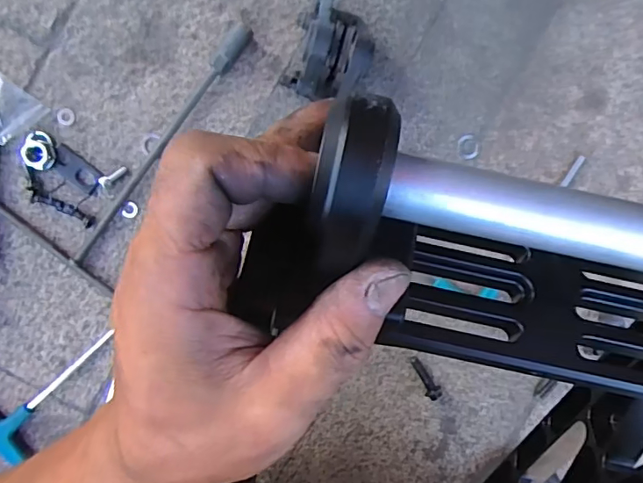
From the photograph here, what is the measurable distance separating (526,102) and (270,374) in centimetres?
48.0

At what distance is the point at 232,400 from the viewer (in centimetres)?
14.4

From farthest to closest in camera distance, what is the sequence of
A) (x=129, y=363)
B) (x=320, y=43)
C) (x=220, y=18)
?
(x=220, y=18) → (x=320, y=43) → (x=129, y=363)

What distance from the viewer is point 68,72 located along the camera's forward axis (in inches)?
19.81

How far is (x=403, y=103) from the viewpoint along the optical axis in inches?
20.73

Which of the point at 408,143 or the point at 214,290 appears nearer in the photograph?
the point at 214,290

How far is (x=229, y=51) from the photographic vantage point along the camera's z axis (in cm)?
50.3

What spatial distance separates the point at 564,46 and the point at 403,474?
1.535 ft

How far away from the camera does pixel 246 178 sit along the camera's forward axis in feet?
0.455

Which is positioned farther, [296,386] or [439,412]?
[439,412]

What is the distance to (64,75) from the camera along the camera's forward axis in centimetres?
50.2

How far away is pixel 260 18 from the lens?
0.520 meters

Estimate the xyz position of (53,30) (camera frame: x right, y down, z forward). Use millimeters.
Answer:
(-254, -196, 504)

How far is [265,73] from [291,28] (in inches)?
1.95

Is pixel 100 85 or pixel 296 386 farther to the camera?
pixel 100 85

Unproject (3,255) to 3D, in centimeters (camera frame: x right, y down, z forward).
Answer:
(-30.6, 1.6, 49.1)

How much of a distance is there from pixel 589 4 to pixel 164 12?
42.3 cm

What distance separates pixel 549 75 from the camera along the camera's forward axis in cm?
53.8

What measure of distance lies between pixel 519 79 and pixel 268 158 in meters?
0.466

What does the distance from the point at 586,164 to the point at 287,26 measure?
335 mm

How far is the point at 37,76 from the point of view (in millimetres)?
501

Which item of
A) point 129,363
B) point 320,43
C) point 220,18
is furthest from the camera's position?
point 220,18

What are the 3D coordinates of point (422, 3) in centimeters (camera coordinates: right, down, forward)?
(9.9, -23.2, 53.5)
